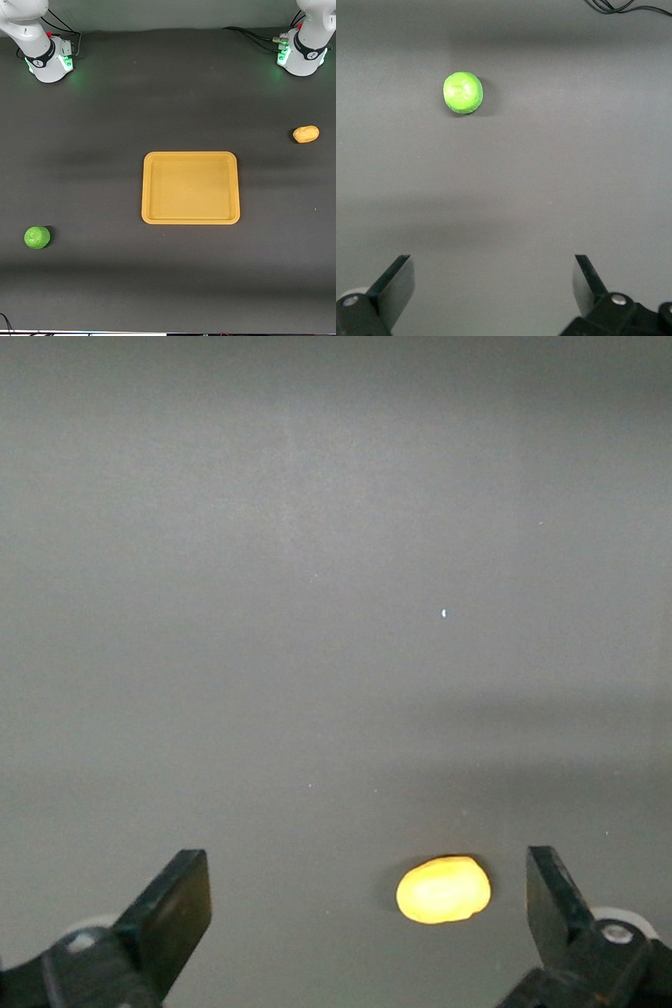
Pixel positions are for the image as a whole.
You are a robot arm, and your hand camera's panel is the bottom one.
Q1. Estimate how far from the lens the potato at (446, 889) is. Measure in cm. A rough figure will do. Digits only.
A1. 52

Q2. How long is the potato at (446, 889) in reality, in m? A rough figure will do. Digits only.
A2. 0.09

